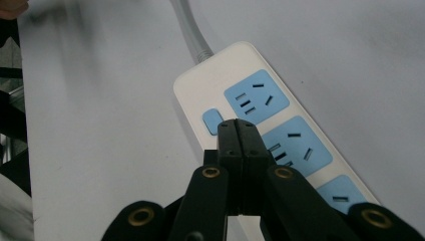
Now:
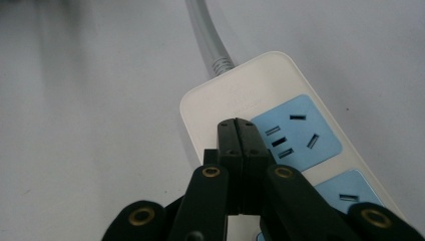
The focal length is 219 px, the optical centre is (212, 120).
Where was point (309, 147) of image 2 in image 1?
[266, 104]
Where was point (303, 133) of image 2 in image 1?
[262, 96]
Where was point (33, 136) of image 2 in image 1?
[60, 126]
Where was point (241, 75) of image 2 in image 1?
[217, 61]
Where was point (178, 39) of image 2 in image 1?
[172, 42]
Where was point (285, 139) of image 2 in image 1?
[249, 101]
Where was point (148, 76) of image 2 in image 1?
[150, 73]
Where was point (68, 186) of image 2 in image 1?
[91, 161]
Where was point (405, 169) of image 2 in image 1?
[345, 120]
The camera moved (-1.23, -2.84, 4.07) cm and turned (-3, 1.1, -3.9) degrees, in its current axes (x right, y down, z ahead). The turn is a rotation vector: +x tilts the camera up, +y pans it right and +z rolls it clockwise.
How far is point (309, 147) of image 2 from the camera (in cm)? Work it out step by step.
Same point in image 1: (266, 104)
Lens distortion: small
Without the rotation = (266, 104) rotated by (3, -1.1, 3.9) degrees = (263, 96)
Shift in y = 96 − 147 = -51 px
Pixels from centre = 96 − 120 = -24 px
Depth = (focal length × move down − pixels from centre × move ahead) / shift = (219 × (-2.84) − (-24) × 4.07) / (-51) = (-621.96 − (-97.68)) / (-51) = -524.28 / (-51) = 10.3 cm
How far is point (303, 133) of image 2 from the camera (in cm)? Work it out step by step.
Same point in image 1: (262, 96)
Lens distortion: small
Without the rotation = (262, 96) rotated by (3, -1.1, 3.9) degrees = (260, 88)
Shift in y = 88 − 133 = -45 px
Pixels from centre = 88 − 120 = -32 px
Depth = (focal length × move down − pixels from centre × move ahead) / shift = (219 × (-2.84) − (-32) × 4.07) / (-45) = (-621.96 − (-130.24)) / (-45) = -491.72 / (-45) = 10.9 cm
